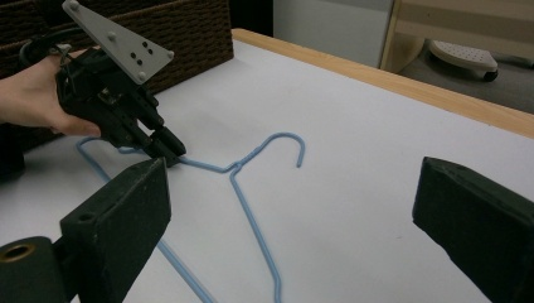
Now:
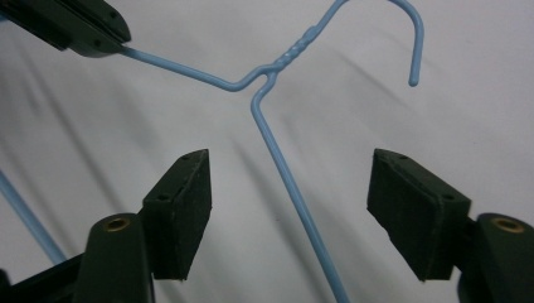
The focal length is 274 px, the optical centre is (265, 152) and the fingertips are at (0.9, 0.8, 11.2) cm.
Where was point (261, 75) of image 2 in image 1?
[235, 165]
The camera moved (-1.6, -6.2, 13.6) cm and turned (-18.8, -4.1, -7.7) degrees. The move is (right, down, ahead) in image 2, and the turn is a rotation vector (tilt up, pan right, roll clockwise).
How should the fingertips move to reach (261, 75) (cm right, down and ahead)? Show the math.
In image 1: (235, 165)
Lens distortion: small
Corrected for the turn = (235, 165) rotated by (18.8, 4.1, 7.7) degrees = (259, 70)
Parallax in y = 70 - 75 = -5 px, too small to triangulate
Estimated depth ≈ 17.8 cm
Right of the camera = (x - centre x) · depth / focal length = (261 - 265) · 17.8 / 274 = -0.3 cm
Down from the camera = (y - centre y) · depth / focal length = (75 - 152) · 17.8 / 274 = -5.0 cm
Offset = (right, down, depth) - fingertips = (-0.3, -5.0, 17.8) - (0.9, 0.8, 11.2) = (-1.2, -5.8, 6.6) cm
If I closed now, would that point be between the fingertips? no
